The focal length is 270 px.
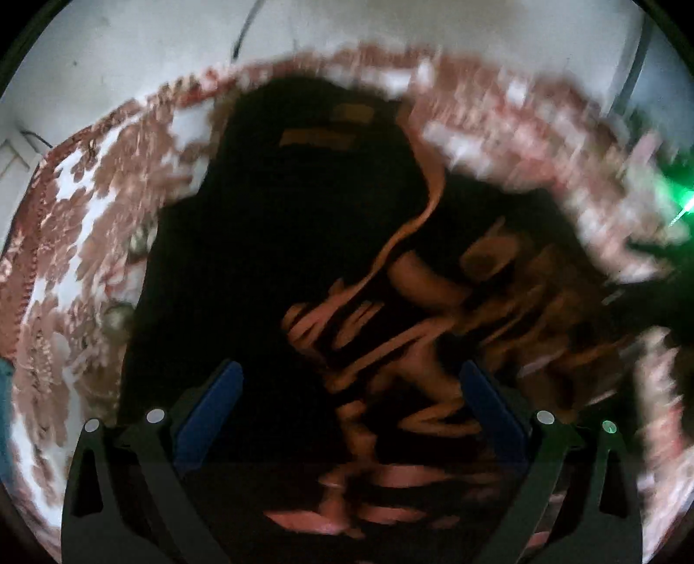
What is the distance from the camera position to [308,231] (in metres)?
0.214

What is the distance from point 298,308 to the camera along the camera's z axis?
0.587 feet

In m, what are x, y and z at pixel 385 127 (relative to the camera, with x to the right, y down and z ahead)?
(0.046, -0.187, 0.284)

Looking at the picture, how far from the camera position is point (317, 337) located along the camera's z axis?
170 mm

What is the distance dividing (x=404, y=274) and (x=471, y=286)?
0.054m

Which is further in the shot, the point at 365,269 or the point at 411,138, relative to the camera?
the point at 411,138

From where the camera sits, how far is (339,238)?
0.213 metres

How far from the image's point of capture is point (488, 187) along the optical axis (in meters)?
0.250

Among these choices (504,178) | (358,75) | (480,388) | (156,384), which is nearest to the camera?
(480,388)

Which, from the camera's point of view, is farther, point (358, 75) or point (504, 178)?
point (358, 75)

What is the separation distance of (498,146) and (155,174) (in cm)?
54.2

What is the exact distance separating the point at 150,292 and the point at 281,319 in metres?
0.111

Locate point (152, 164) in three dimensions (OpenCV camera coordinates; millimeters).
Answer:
(-298, -181, 302)

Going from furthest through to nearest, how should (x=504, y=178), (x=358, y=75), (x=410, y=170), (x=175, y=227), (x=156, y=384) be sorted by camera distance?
(x=358, y=75)
(x=504, y=178)
(x=410, y=170)
(x=175, y=227)
(x=156, y=384)

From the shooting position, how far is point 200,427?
7.0 cm

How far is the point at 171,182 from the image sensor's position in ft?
0.915

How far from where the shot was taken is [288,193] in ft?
0.764

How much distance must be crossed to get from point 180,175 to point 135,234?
4.01 inches

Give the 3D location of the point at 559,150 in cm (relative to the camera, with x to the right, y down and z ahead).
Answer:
(46.4, -29.2, 39.6)

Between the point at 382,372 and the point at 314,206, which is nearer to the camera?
the point at 382,372

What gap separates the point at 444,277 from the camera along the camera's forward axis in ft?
0.640

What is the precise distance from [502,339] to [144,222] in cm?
37.6

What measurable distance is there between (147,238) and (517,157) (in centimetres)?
54.0
